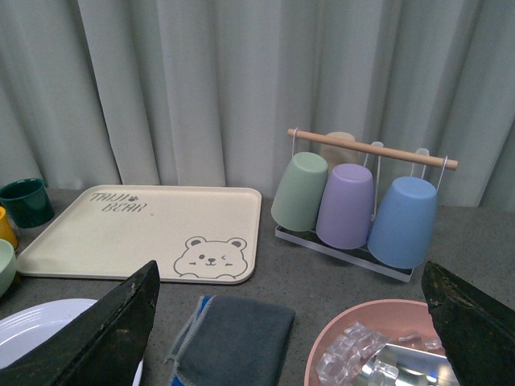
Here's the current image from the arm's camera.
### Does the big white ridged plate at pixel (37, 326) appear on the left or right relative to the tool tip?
left

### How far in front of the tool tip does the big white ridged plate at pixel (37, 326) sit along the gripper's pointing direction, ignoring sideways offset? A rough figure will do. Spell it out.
nineteen centimetres

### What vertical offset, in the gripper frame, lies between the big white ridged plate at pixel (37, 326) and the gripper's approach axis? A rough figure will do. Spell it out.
down: twenty-eight centimetres

